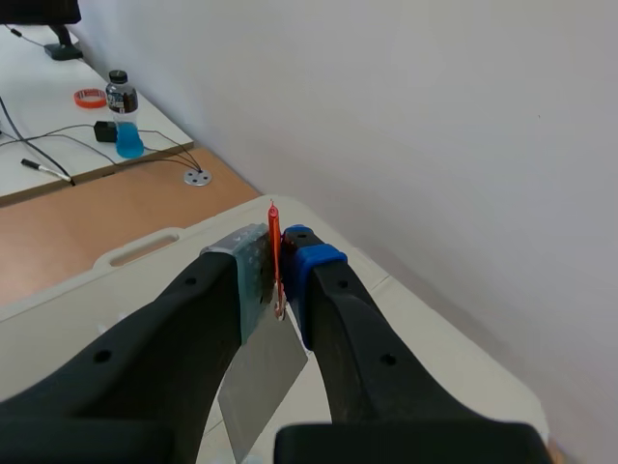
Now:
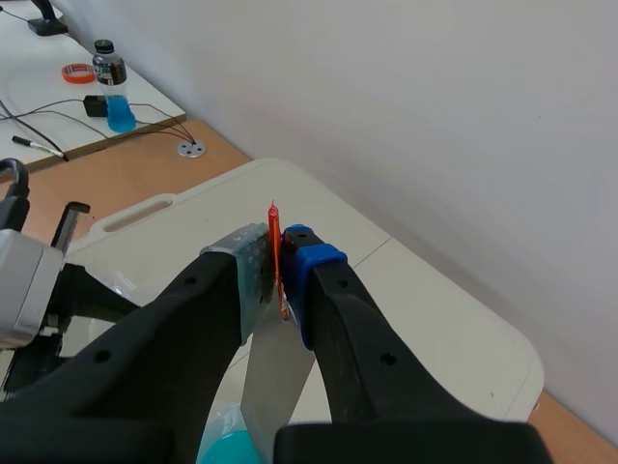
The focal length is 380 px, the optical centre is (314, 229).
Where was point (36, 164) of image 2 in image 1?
[42, 188]
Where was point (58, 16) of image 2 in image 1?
[74, 42]
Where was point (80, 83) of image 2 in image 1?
[91, 108]
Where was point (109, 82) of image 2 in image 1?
[121, 110]
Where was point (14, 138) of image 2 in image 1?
[23, 161]
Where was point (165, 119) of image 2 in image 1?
[173, 146]
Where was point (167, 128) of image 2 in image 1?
[174, 155]
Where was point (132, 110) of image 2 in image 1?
[141, 137]
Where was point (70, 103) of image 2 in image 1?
[80, 128]
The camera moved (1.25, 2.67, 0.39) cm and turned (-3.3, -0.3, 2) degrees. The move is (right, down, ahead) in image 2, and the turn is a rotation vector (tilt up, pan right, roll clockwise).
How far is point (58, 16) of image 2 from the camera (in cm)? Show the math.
Match in image 1: (74, 42)
Lens distortion: small
With the camera's turn undone = (74, 42) rotated by (3.3, 0.3, -2) degrees = (63, 24)
Disparity in y = 24 − 16 = 8 px, too small to triangulate
Depth by eye ≈ 135.2 cm
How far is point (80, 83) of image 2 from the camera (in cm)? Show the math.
Match in image 1: (91, 108)
Lens distortion: small
With the camera's turn undone = (91, 108) rotated by (3.3, 0.3, -2) degrees = (85, 92)
Disparity in y = 92 − 83 = 9 px, too small to triangulate
Depth by eye ≈ 110.6 cm
